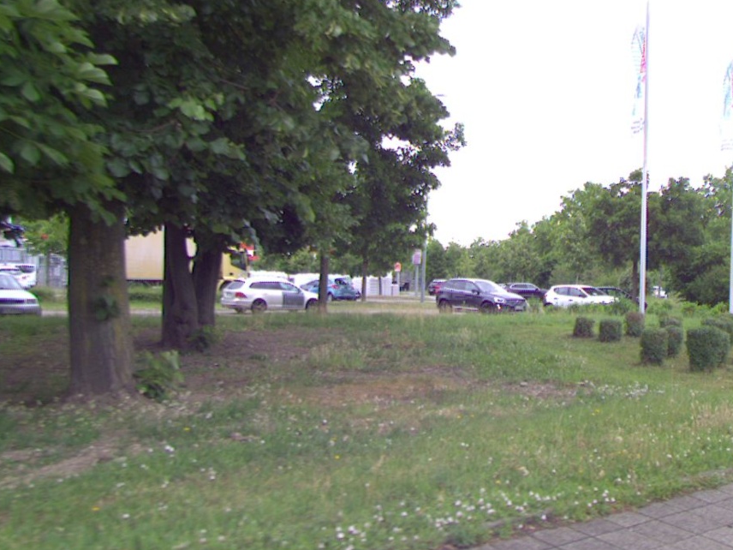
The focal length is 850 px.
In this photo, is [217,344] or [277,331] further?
[277,331]

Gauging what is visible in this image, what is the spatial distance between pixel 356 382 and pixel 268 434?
4177mm

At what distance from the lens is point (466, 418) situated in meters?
8.42

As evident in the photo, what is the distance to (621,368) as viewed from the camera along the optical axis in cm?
1368

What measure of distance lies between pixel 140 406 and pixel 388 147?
17.1 m

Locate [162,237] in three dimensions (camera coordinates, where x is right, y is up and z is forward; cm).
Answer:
(-366, 64, 1606)

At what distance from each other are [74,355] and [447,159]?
18997 mm

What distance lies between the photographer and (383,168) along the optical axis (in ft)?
81.1

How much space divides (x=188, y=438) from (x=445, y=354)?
840 centimetres

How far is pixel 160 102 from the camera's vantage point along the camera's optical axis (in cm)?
818

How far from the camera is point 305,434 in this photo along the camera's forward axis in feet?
25.7

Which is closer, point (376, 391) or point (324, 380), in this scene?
point (376, 391)

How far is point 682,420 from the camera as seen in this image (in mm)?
7593

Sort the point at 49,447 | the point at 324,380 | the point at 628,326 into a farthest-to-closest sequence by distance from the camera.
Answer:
the point at 628,326 > the point at 324,380 > the point at 49,447

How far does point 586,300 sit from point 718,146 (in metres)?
8.61

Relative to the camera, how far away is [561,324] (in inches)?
900

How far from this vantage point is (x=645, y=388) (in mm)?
11373

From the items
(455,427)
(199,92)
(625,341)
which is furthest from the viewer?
(625,341)

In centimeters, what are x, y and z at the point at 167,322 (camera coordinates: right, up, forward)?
(-359, -86, 1609)

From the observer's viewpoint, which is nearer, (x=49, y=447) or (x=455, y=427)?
(x=49, y=447)

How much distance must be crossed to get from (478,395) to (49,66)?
621 cm

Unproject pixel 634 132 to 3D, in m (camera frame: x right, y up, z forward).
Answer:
(10.20, 5.22, 31.56)

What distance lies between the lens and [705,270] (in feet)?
167
